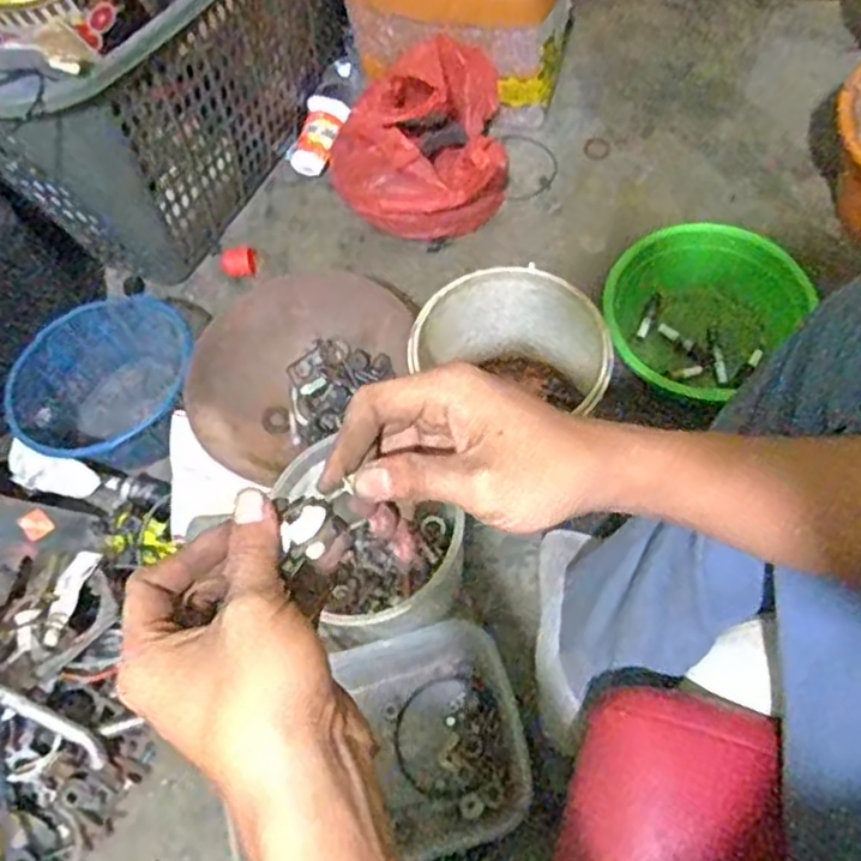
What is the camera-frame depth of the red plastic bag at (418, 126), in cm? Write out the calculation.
Opposite edges: (434, 36), (433, 241)
Actual size parallel to the image plane ≈ 26.0 cm
Apparent size = sqrt((434 - 433)^2 + (241 - 36)^2) = 205 px
Focal length ≈ 790 px
Depth = focal length * actual size / apparent size = 790 * 26.0 / 205 = 100.2 cm
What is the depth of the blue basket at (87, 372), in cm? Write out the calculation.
Opposite edges: (5, 384), (183, 384)
Actual size parallel to the image plane ≈ 20.0 cm
Apparent size = 183 - 5 = 178 px
Depth = focal length * actual size / apparent size = 790 * 20.0 / 178 = 88.8 cm
